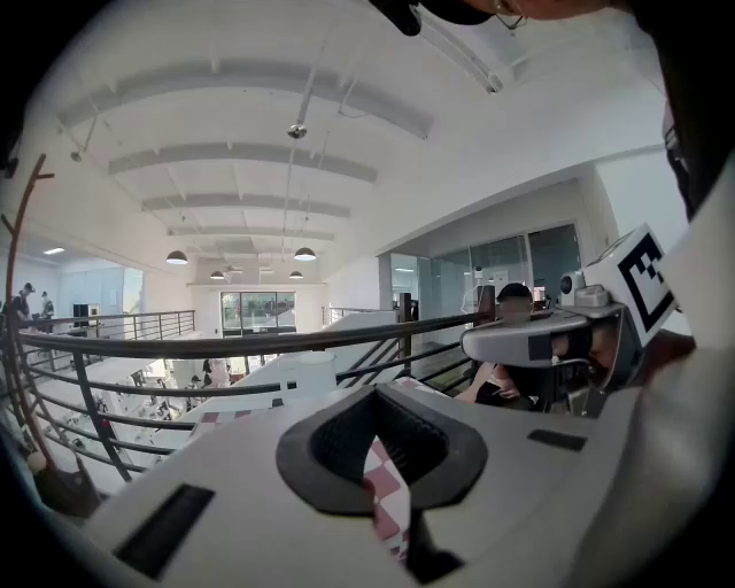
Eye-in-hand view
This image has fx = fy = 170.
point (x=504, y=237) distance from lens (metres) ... 2.62
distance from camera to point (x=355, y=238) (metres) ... 4.12
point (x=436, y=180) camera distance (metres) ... 1.90
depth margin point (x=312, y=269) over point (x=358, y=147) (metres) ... 4.20
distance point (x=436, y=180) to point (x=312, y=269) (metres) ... 5.70
